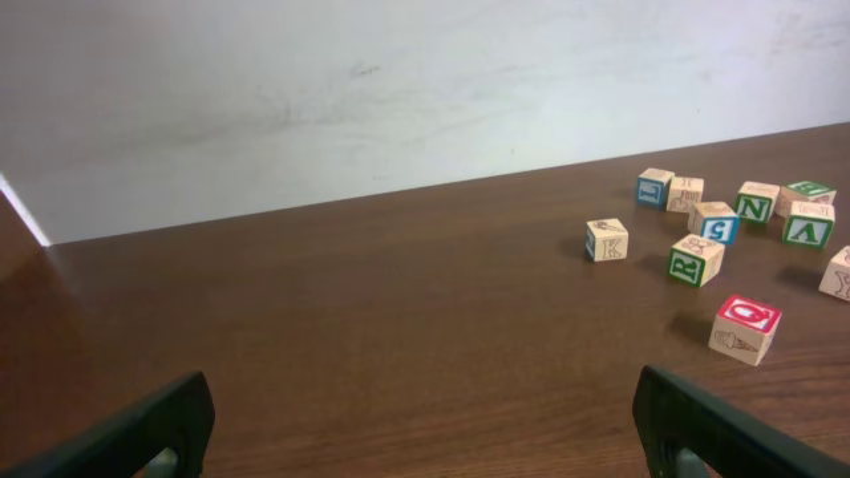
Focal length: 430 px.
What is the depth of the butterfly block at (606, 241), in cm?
42.0
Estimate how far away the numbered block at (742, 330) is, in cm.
29.7
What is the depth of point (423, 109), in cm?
57.7
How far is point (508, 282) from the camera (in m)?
0.408
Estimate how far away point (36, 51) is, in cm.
52.2
